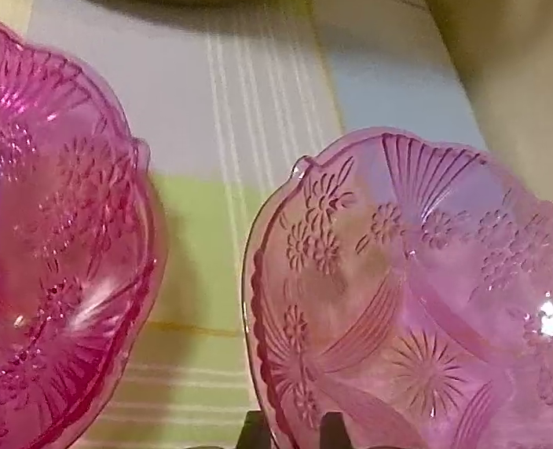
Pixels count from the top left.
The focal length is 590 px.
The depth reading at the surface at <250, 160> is 28.5 centimetres.
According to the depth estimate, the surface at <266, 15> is 35.3 centimetres from the camera.
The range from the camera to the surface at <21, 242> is 18.4 centimetres.
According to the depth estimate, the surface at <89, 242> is 18.1 centimetres from the camera.
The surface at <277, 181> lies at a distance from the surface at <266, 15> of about 13.0 centimetres.
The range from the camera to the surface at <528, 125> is 37.2 centimetres.
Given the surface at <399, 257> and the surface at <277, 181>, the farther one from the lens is the surface at <277, 181>.
